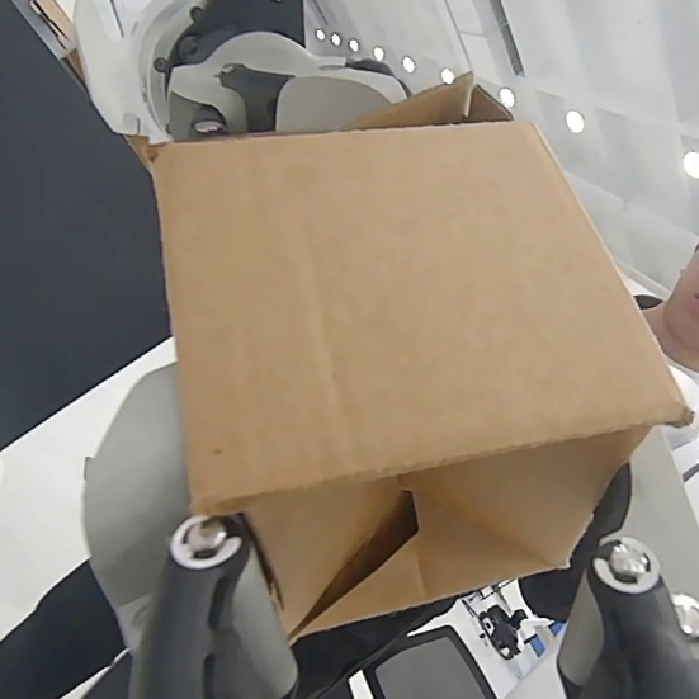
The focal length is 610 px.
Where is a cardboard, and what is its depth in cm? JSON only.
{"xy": [420, 367], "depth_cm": 10.1}
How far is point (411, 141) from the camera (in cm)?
12.7
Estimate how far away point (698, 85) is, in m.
4.237
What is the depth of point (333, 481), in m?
0.093
